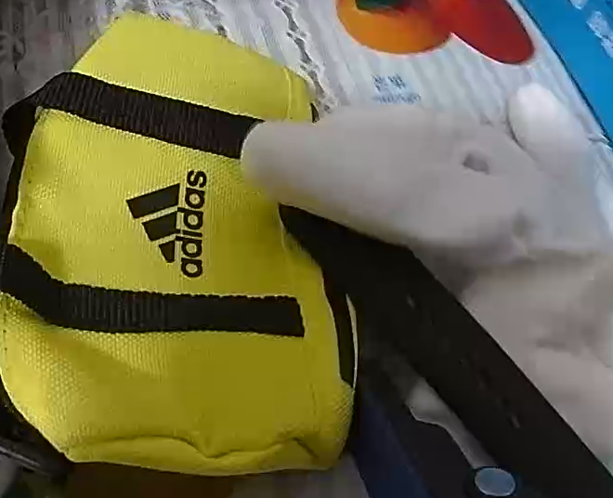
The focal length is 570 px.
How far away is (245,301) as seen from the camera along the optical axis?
0.111m

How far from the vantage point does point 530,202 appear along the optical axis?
13.5 centimetres

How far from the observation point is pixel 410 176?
0.122 meters

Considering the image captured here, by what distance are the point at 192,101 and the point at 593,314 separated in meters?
0.112

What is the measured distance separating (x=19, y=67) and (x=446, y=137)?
0.125m

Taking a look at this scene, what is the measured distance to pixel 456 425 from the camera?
123mm

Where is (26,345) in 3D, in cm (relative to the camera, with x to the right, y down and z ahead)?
(-4.8, 1.7, 8.9)

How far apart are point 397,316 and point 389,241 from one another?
16mm

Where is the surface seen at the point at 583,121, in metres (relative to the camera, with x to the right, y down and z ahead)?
(0.106, -0.045, 0.193)

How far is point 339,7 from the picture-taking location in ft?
0.614

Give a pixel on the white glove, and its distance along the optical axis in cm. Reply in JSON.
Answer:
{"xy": [474, 189], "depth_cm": 12.9}

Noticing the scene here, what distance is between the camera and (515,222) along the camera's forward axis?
0.425 feet

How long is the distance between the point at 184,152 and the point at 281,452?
6.6 centimetres

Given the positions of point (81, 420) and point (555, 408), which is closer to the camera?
point (81, 420)

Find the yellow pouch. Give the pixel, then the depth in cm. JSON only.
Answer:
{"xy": [176, 244], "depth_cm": 11.2}

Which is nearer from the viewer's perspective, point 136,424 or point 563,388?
point 136,424

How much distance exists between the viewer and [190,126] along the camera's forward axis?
0.124 meters

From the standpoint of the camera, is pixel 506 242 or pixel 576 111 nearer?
pixel 506 242

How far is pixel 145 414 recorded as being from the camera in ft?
0.304
